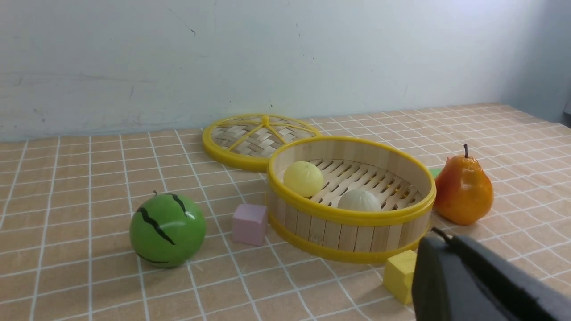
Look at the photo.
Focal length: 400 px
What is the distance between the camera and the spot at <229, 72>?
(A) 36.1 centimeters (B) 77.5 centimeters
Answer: B
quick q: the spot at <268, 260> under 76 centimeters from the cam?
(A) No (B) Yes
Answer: B
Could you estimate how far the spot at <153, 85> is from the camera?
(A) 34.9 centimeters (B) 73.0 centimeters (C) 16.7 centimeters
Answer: B
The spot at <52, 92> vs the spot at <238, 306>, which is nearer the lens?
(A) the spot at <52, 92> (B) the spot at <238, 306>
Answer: B
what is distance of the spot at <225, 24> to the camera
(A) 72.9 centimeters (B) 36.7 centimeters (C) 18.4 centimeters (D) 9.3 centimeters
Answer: A
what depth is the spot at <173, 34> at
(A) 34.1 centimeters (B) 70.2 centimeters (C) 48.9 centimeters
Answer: B
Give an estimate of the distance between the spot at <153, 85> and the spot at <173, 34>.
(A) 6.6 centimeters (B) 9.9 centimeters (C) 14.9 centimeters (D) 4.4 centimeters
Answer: B
